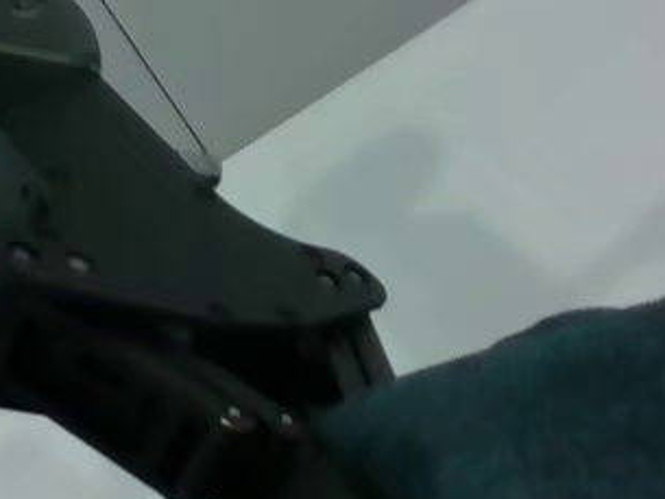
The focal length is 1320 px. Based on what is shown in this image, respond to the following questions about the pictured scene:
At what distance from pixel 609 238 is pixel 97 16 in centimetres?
88.9

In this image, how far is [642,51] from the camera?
0.617 metres

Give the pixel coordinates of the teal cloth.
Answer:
(624,482)

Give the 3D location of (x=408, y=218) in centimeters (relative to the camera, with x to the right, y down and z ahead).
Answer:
(3.5, -1.4, 62.2)

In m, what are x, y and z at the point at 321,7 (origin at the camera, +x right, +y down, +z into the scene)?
(-0.012, -0.253, 1.384)

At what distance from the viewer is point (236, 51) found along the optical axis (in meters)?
1.395

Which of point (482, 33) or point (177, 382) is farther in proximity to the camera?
point (482, 33)

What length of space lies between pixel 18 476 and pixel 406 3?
35.07 inches

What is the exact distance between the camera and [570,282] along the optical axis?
543mm

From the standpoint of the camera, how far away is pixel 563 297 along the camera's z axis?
54.0cm

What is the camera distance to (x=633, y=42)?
62.4 centimetres

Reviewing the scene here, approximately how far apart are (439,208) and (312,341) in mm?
350

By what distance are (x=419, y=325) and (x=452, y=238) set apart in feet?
0.163

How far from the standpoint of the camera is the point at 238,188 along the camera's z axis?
698 millimetres

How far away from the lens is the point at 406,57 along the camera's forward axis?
0.711m

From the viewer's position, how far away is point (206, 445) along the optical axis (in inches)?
9.29
